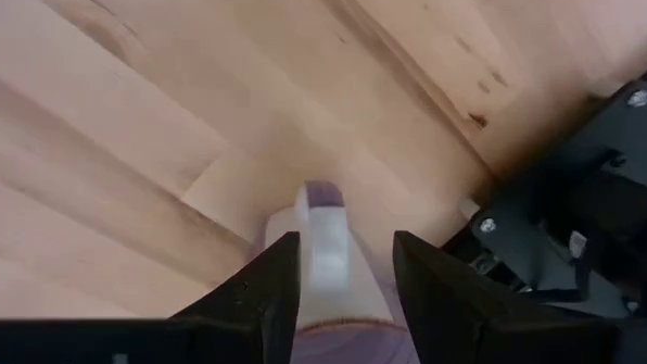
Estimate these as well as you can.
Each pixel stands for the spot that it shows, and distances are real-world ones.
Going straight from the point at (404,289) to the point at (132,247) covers 17.8 cm.
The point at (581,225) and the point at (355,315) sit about 16.2 cm from each other.
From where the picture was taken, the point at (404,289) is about 9.6 cm away.
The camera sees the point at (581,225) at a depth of 20.8 cm.
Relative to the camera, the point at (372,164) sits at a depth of 21.5 cm.
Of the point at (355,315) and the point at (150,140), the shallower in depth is the point at (355,315).
